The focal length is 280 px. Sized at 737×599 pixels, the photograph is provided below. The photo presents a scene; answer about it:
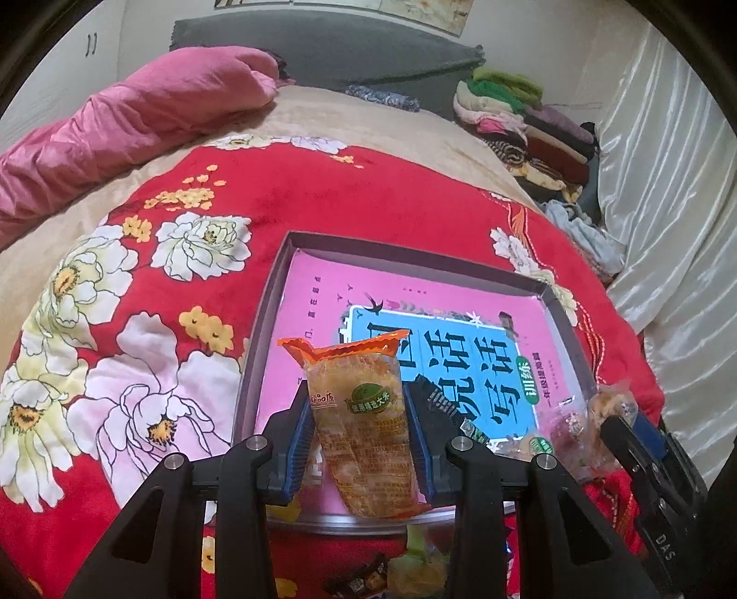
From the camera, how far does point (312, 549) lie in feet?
0.373

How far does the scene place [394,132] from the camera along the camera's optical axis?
29.06 inches

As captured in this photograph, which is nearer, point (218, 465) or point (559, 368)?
point (218, 465)

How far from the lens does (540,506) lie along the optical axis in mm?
50

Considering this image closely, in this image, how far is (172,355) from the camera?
0.172 metres

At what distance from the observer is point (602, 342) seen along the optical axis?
26.8 cm

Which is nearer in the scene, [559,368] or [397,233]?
[559,368]

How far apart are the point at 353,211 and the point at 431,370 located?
0.222m

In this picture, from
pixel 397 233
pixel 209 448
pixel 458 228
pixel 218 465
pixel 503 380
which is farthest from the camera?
pixel 458 228

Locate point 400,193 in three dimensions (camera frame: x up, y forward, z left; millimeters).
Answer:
(187, 406, -57)

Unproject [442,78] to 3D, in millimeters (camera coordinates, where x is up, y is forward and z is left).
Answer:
(1545, 1316, -520)

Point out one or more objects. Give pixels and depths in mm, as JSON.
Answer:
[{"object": "red flowered blanket", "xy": [138, 277], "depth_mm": 187}, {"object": "shallow grey box", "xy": [272, 300], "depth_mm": 205}, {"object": "orange-topped rice snack packet", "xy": [359, 429], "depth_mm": 100}]

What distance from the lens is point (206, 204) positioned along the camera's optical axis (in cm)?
27.7

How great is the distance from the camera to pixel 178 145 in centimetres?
44.6

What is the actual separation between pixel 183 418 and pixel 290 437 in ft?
0.412

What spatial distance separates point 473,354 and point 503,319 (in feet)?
0.231

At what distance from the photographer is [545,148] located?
1.197 meters

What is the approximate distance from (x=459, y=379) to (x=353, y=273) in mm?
134
